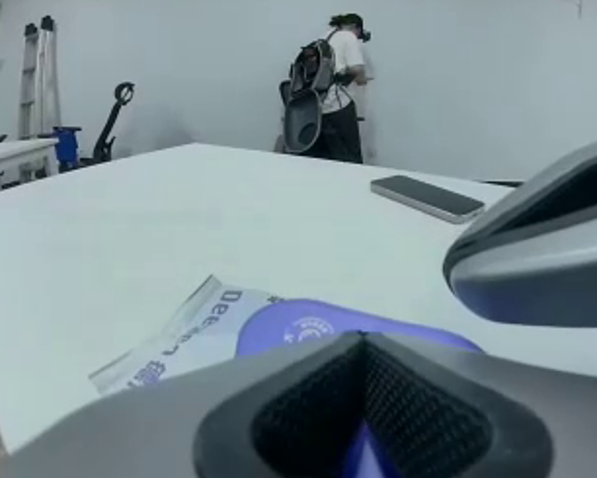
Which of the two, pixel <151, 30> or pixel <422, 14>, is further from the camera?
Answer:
pixel <151, 30>
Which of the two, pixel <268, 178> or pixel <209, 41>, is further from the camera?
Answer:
pixel <209, 41>
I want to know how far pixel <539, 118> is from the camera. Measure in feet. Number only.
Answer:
7.3
